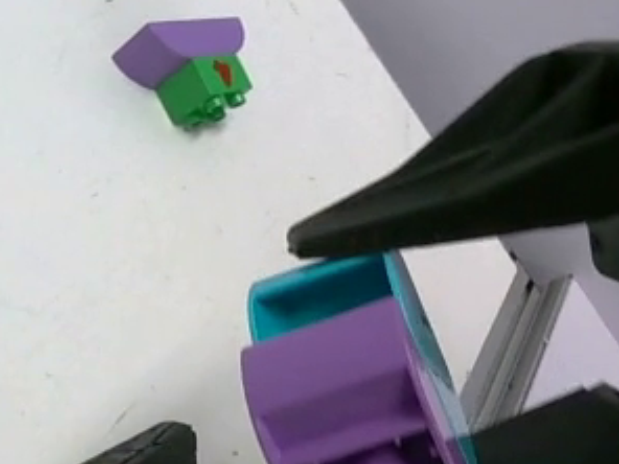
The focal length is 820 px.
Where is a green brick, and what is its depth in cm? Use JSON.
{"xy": [195, 95], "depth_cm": 39.5}
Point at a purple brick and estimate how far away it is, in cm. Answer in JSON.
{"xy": [362, 454], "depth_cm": 17.1}
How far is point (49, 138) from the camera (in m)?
0.351
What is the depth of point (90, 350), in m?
0.337
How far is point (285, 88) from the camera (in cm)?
48.7
